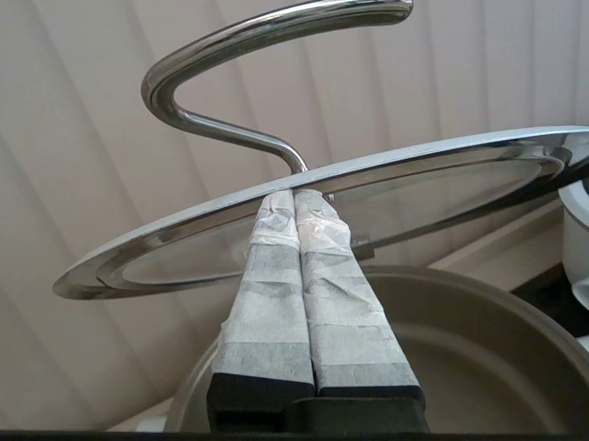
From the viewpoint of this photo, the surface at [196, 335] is 48.9 cm away.
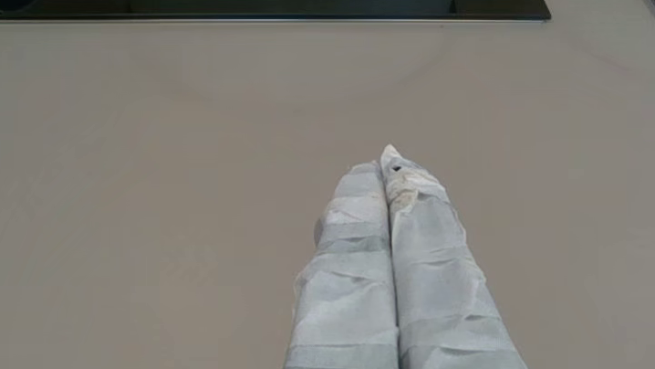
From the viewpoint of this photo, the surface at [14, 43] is 38.5 cm away.
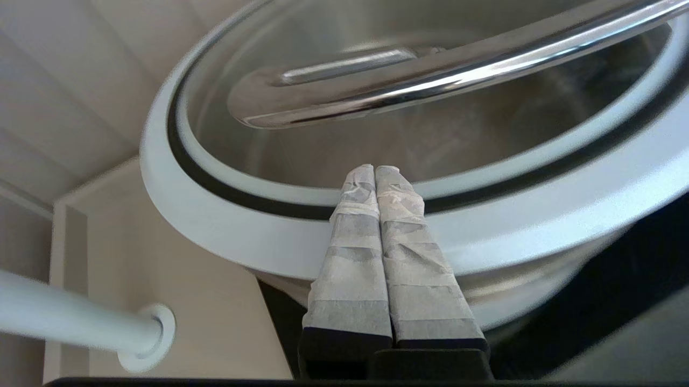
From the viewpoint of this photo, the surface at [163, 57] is 38.5 cm away.
